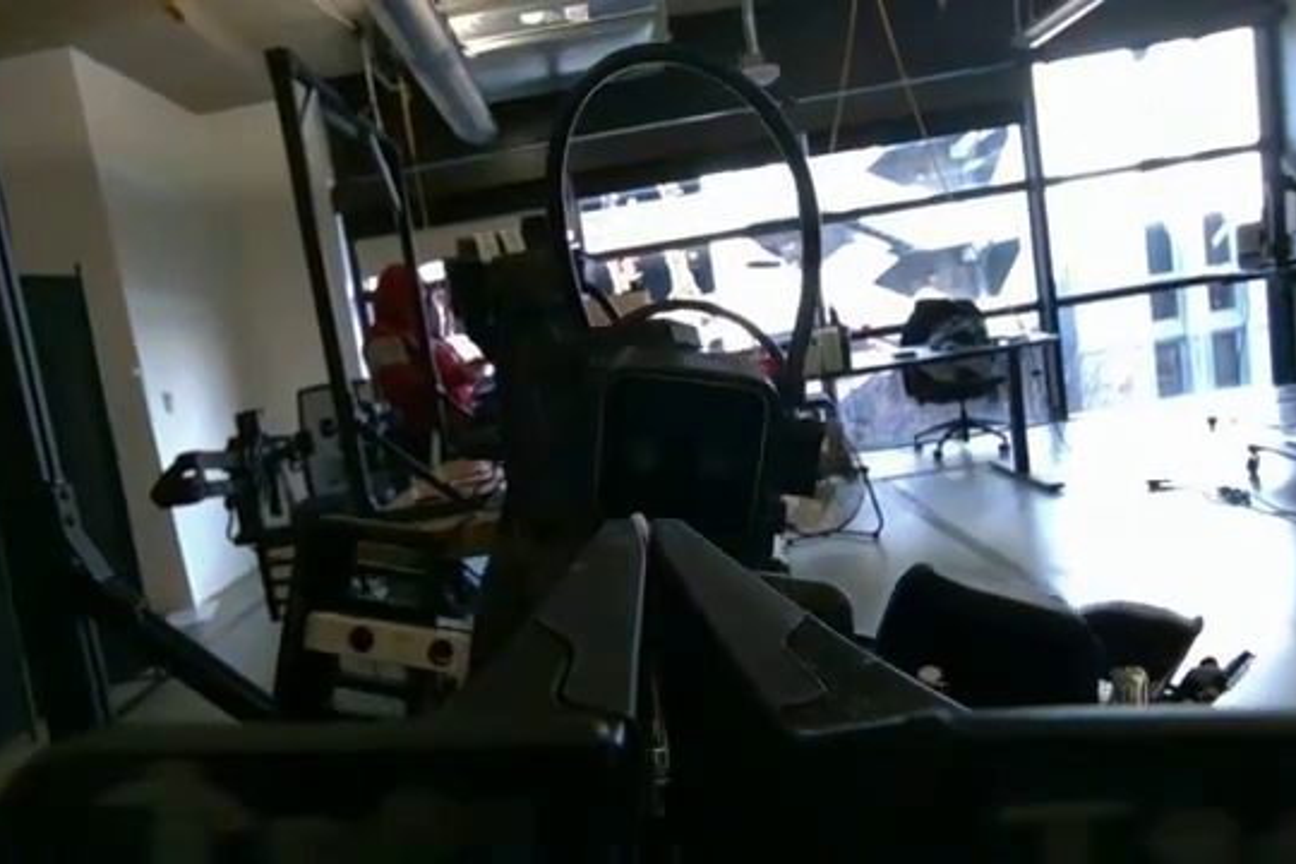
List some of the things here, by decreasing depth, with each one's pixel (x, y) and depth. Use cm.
black office chair: [939, 325], 429.4 cm
standing desk: [1014, 349], 417.5 cm
black metal frame: [294, 85], 179.2 cm
wooden block: [445, 651], 18.6 cm

